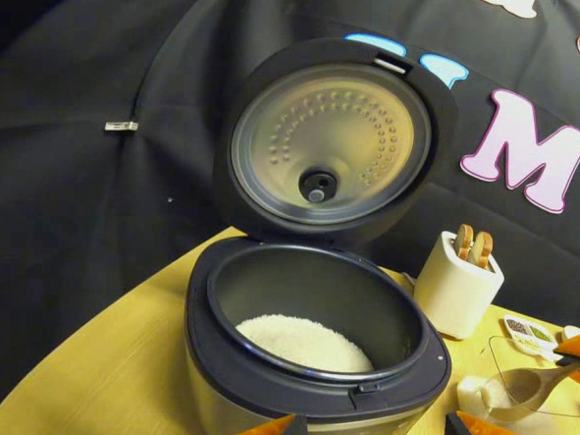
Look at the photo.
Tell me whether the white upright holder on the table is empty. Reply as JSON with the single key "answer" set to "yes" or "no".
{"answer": "no"}
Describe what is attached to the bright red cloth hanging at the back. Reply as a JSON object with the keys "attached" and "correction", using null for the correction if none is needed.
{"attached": "cut-out letters, including an M", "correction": "the cloth is black, not bright red"}
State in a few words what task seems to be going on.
preparing rice in a cooker
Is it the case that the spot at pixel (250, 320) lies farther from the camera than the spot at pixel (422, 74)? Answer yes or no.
yes
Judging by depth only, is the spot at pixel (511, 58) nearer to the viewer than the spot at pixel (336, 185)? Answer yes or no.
no
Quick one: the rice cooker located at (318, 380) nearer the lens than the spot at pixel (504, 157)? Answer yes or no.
yes
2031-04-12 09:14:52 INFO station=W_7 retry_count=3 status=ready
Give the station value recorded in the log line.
W_7
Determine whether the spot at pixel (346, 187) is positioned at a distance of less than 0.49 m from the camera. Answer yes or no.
yes
